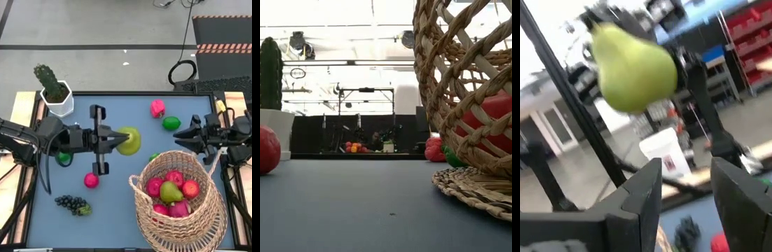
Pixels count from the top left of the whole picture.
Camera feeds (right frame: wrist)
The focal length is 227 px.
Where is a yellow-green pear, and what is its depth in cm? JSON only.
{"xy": [633, 66], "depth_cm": 20.4}
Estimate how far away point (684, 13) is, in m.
0.288
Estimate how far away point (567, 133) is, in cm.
512.5
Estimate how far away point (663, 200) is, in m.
0.807
